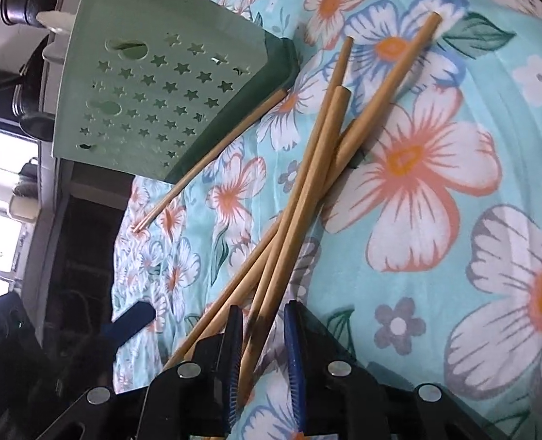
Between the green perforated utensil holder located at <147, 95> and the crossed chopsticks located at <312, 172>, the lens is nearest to the crossed chopsticks.
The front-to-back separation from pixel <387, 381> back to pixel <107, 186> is 36.4 in.
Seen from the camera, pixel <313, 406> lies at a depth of 2.6 in.
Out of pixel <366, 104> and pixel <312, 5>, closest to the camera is pixel <366, 104>.
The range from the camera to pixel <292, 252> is 4.7 in.
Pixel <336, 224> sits 4.5 in from the camera.
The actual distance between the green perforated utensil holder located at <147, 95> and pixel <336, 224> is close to 6.2 in.
